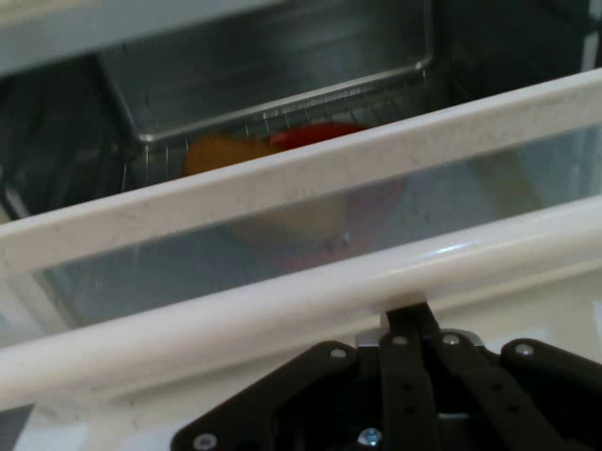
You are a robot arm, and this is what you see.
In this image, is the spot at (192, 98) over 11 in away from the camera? Yes.
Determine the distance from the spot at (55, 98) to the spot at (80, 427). It's about 10.7 in.
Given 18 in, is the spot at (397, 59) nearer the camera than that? No.
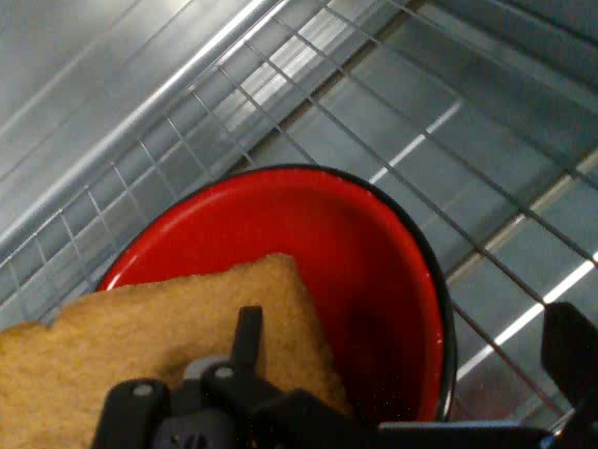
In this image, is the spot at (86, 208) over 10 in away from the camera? Yes.
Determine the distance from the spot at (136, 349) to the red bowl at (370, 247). It's about 3.6 in.
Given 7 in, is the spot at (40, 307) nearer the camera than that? No.
